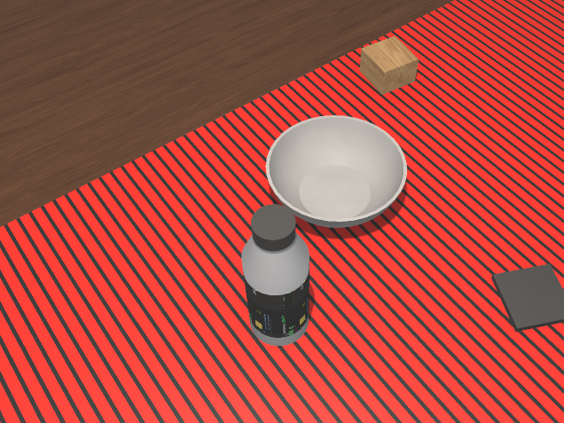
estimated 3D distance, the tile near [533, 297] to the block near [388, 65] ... 287 millimeters
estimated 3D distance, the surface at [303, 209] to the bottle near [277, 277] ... 161 millimeters
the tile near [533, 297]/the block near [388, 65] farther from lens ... The block
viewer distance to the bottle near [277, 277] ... 454 millimeters
